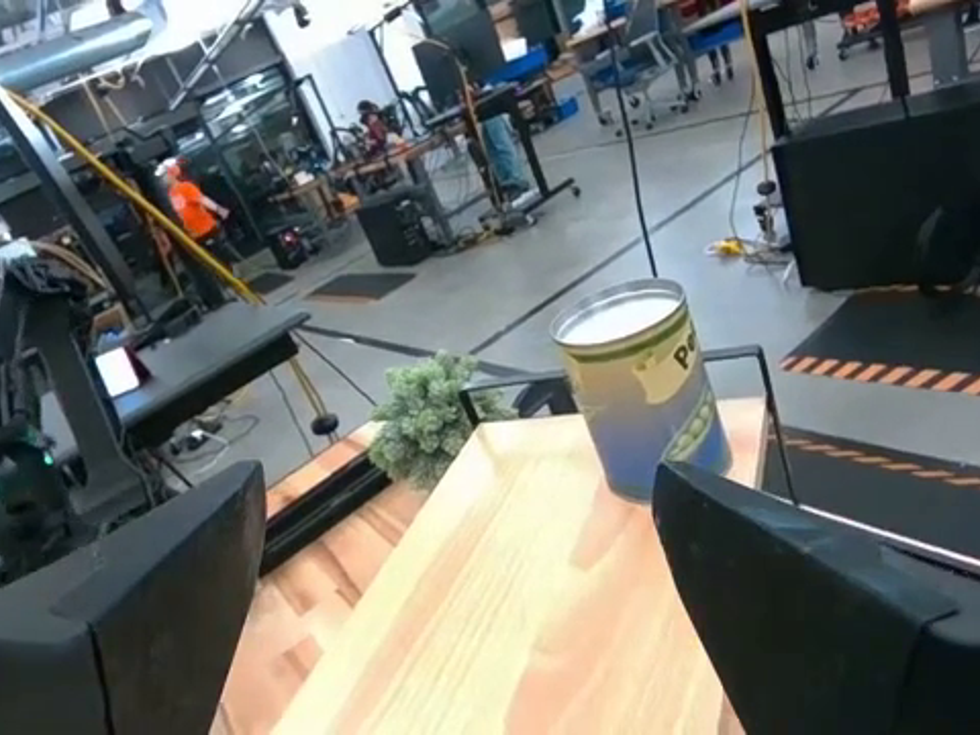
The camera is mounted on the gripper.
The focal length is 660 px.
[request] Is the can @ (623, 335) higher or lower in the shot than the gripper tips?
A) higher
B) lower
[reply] A
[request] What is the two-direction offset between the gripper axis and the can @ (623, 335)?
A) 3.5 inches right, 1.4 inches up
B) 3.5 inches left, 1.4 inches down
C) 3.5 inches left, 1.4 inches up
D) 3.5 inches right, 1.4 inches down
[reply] D
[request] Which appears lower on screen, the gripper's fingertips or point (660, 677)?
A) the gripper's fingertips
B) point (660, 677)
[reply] B
